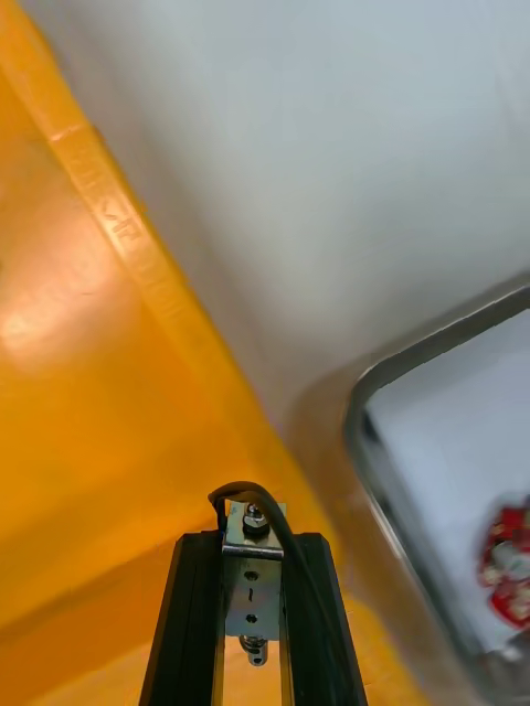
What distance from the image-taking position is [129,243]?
0.522 ft

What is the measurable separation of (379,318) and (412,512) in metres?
0.121

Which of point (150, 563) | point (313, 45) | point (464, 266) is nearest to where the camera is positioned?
point (313, 45)

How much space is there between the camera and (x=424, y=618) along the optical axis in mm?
287

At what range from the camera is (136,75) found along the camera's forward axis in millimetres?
208

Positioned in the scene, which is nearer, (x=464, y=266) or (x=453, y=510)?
(x=464, y=266)

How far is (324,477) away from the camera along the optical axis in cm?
26.0

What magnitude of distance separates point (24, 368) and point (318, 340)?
0.162m

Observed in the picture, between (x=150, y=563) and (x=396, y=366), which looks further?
(x=150, y=563)

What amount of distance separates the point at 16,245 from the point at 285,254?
0.139 metres

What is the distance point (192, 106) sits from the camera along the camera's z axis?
21.2 cm

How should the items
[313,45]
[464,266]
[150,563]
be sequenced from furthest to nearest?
[150,563] > [464,266] > [313,45]

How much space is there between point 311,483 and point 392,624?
0.121m

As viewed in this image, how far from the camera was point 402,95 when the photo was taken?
0.214 m

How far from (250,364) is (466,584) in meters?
0.206

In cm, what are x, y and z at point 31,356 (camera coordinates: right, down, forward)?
(-12.1, 0.8, 23.5)

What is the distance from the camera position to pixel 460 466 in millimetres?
260

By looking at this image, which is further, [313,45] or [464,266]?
[464,266]

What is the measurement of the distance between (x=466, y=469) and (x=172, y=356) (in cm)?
18.8

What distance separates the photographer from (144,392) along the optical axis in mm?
242

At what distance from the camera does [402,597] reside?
11.11 inches

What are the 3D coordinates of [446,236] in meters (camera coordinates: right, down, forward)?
(0.103, -0.057, 0.231)

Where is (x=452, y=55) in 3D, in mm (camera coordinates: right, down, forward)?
(97, -141, 211)
